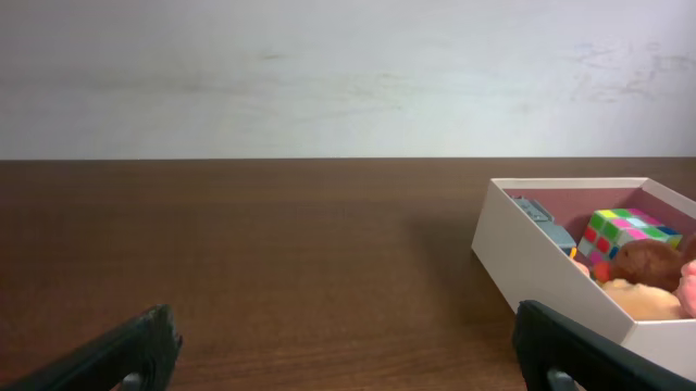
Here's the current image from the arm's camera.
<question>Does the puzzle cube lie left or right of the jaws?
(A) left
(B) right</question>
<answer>(B) right</answer>
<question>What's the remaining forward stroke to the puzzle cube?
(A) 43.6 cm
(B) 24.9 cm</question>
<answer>(B) 24.9 cm</answer>
